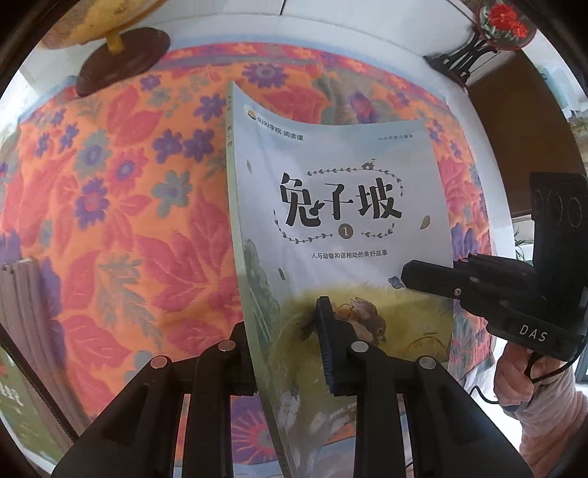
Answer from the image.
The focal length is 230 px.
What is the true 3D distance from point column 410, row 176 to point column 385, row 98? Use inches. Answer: Around 6.7 inches
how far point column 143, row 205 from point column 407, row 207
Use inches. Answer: Around 7.7 inches
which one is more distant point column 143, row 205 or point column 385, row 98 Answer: Point column 385, row 98
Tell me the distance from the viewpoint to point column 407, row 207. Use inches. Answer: Around 5.4 inches
